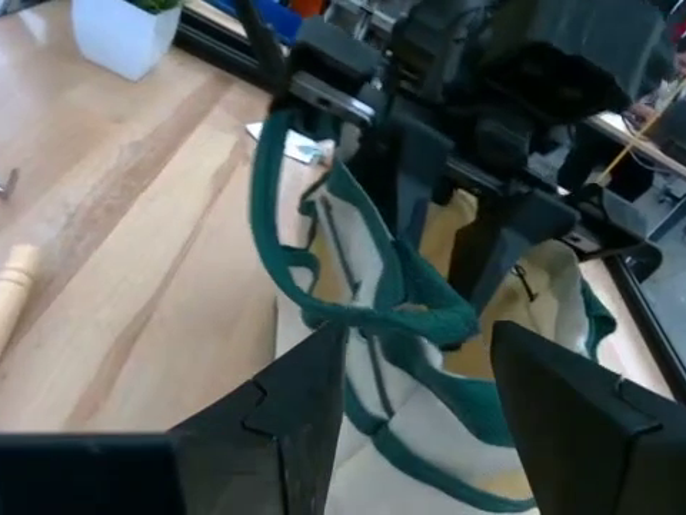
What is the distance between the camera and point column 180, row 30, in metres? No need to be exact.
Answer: 0.51 m
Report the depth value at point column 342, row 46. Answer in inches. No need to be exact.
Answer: 7 in
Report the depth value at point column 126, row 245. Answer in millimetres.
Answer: 301 mm
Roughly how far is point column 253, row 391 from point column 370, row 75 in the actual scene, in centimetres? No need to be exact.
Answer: 14 cm
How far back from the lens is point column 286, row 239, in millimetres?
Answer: 370 mm
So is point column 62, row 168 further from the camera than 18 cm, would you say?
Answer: Yes
